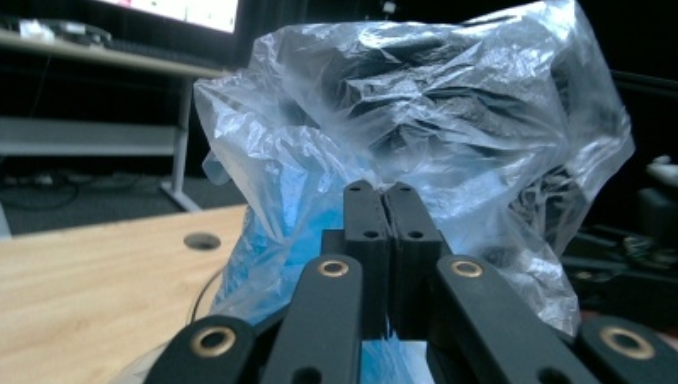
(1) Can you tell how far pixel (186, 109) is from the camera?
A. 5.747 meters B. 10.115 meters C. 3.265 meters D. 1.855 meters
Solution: D
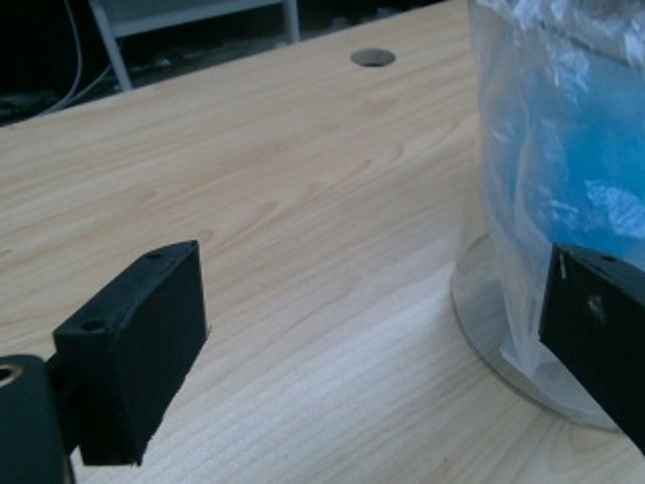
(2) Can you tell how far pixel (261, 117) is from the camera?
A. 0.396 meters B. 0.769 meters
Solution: A
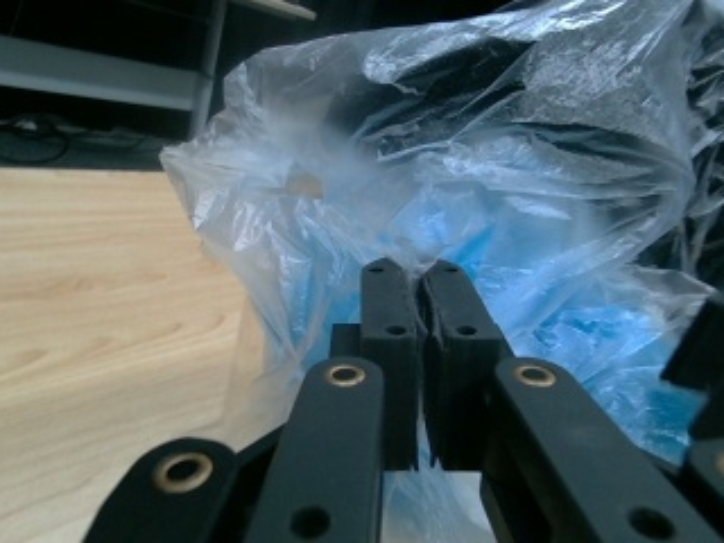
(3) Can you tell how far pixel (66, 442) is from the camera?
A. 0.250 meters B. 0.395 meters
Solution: A
